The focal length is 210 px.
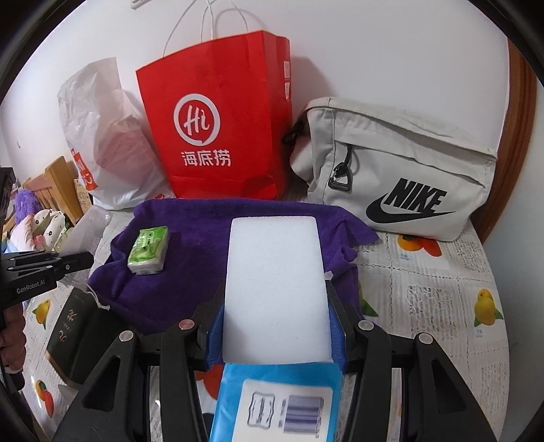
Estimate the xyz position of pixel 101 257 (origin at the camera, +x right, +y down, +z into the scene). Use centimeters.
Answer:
(-32.0, 4.9, 28.2)

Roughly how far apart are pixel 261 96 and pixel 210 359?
26.7 centimetres

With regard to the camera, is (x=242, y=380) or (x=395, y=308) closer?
(x=242, y=380)

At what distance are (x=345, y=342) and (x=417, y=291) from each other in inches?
8.69

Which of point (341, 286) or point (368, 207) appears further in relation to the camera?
point (368, 207)

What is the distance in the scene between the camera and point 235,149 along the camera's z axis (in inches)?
11.05

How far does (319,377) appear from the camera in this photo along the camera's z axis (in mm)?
120

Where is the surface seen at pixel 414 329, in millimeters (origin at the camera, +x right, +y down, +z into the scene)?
(160, 114, 184)

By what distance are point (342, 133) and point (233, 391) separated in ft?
0.964

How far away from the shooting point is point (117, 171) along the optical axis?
295mm

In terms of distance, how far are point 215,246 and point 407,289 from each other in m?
0.267

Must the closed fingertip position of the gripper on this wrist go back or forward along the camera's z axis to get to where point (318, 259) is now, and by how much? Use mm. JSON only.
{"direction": "back", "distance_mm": 19}

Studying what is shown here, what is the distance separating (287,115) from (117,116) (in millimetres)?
313

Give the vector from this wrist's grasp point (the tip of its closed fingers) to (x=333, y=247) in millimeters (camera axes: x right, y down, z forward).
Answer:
(67, -18, 116)

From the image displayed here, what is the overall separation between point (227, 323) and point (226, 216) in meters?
0.242

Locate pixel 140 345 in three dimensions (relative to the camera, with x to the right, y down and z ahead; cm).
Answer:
(-5.5, 4.6, 6.2)

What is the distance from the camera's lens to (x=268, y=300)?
9.9 cm

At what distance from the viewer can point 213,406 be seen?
144mm

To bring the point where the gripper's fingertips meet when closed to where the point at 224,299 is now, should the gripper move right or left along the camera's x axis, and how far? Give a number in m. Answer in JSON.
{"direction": "left", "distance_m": 0.027}

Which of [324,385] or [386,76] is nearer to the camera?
[324,385]

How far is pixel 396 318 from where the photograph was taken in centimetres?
19.9

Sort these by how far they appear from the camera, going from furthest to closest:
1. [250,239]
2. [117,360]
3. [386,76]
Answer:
[386,76] → [250,239] → [117,360]

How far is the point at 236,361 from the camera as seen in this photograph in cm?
8.2

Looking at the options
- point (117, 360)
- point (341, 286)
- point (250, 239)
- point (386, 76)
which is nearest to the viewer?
point (117, 360)

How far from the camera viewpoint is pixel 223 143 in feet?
0.914

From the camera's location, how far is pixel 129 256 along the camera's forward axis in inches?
9.75

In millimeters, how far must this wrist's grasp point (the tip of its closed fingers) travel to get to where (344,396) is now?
139
